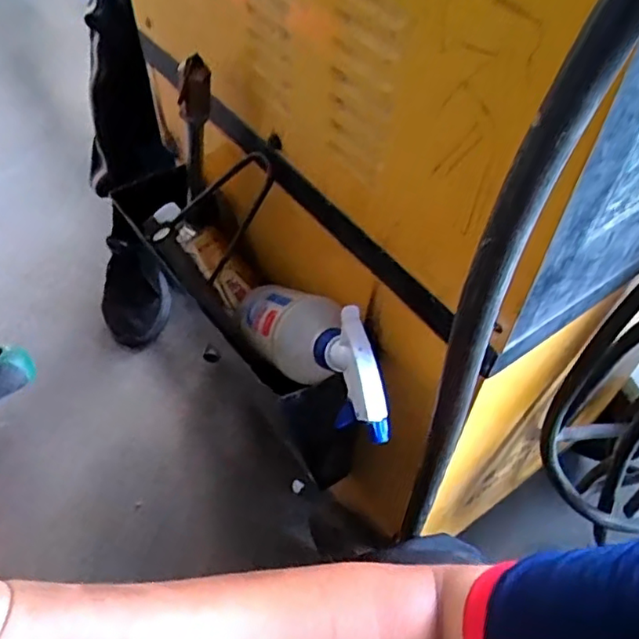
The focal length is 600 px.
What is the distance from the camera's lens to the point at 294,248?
53.4cm

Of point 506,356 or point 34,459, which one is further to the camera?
point 34,459

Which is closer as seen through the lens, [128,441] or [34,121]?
[128,441]

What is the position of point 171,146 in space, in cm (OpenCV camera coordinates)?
(-16.2, -18.9, 67.6)

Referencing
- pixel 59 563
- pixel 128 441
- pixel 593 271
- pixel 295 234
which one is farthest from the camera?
pixel 128 441

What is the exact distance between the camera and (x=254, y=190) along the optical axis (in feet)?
1.922

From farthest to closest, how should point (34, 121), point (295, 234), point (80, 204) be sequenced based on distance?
point (34, 121)
point (80, 204)
point (295, 234)

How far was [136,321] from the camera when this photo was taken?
1.086 m

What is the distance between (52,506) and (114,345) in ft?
1.006

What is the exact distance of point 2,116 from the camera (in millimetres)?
1513

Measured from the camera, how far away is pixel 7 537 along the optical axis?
86.0 cm

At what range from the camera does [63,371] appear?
1.027 meters

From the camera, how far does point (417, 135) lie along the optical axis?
1.102 ft

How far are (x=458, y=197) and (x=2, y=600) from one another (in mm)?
289

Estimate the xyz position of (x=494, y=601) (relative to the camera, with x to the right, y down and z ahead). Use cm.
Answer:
(8.3, 13.3, 27.5)

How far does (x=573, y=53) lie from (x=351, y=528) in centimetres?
60.8

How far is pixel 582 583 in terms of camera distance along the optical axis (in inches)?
9.91

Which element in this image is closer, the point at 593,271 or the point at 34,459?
the point at 593,271

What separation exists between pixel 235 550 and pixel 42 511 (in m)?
0.292

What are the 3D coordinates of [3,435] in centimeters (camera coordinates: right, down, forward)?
(-50.3, 18.5, 95.4)

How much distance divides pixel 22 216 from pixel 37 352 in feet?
1.282

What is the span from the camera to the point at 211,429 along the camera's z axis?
3.187 ft

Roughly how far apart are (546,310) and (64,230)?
3.671ft
